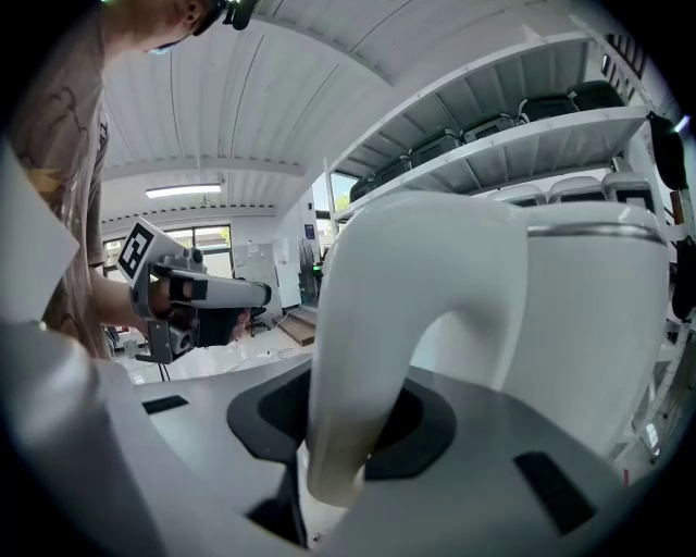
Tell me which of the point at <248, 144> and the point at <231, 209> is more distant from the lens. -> point at <231, 209>
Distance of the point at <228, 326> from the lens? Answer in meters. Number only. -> 0.17
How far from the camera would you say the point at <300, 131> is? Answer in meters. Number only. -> 1.76
